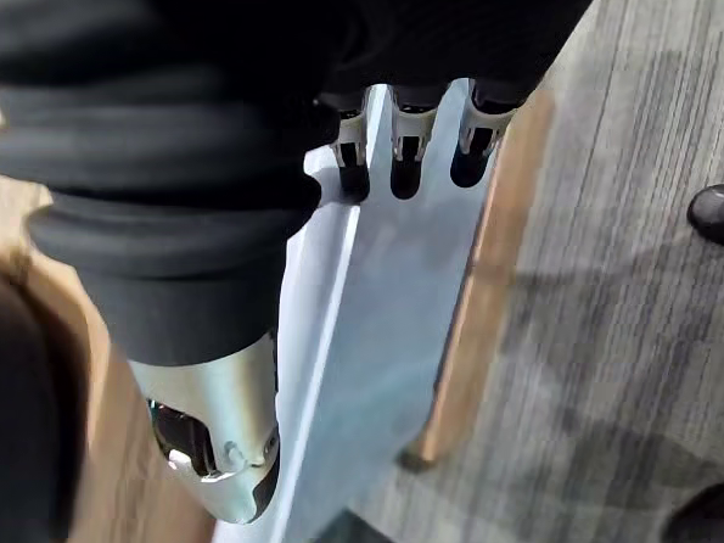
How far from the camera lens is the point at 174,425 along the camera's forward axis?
6.6cm

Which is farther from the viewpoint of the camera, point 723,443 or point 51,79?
point 723,443

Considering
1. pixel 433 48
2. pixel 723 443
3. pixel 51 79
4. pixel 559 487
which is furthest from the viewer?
pixel 559 487

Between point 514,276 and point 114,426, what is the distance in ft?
1.81

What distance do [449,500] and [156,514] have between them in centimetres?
58.0

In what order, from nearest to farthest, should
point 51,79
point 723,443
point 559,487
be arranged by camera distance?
point 51,79 → point 723,443 → point 559,487

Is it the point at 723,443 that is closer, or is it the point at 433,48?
the point at 433,48

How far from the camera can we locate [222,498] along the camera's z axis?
0.08m

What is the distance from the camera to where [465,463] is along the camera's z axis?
579mm

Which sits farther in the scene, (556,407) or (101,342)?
(556,407)

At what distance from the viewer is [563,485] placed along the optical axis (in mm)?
513

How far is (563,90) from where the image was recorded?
1.798ft

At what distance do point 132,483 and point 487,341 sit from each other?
0.49 metres

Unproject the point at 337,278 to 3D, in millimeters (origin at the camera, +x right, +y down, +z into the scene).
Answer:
(-10, 3, 151)

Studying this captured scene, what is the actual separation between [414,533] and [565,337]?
1.323 feet

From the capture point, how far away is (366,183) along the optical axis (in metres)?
0.15

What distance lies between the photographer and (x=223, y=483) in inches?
2.96

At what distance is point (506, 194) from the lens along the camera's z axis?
18.83 inches

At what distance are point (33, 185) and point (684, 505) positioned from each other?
0.68m

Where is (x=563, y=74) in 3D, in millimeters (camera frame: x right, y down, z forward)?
(291, -283, 550)

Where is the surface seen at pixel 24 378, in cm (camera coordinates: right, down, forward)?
(-9.7, 3.1, 10.3)

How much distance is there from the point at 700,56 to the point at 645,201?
0.19 m

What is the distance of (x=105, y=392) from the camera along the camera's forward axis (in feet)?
0.34
